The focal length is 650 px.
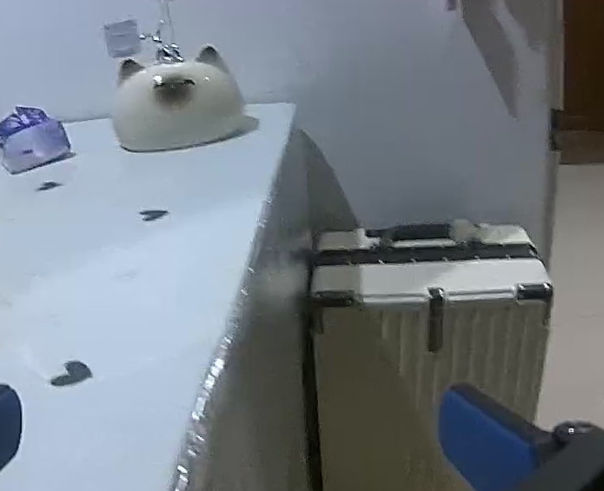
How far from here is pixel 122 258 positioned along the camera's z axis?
0.534 metres

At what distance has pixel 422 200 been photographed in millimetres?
1029

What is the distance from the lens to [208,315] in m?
0.443

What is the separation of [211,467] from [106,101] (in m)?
0.799

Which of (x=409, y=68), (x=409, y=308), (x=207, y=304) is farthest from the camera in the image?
(x=409, y=68)

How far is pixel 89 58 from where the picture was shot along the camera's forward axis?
0.975 metres

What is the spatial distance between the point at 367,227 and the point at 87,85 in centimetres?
51.4

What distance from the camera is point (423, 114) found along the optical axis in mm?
971

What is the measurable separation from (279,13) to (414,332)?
0.501 meters

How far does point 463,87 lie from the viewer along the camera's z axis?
3.112 ft

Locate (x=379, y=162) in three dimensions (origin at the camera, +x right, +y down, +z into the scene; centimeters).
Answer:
(12.2, -12.9, 101.0)

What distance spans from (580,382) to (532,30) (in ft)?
2.942

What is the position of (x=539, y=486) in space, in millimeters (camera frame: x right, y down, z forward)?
(31, 31, 76)

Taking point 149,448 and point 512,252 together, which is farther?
point 512,252

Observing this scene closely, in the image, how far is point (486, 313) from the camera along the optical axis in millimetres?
848

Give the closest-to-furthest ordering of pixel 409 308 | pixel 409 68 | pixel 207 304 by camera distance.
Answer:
1. pixel 207 304
2. pixel 409 308
3. pixel 409 68

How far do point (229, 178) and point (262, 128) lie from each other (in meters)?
0.186

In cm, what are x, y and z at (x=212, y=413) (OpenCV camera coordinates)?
(-5.0, 9.5, 35.7)

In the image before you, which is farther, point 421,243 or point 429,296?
point 421,243

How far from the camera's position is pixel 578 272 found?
6.227 ft

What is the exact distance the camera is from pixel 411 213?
40.98 inches

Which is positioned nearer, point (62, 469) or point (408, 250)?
point (62, 469)

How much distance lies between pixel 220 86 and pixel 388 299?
354mm
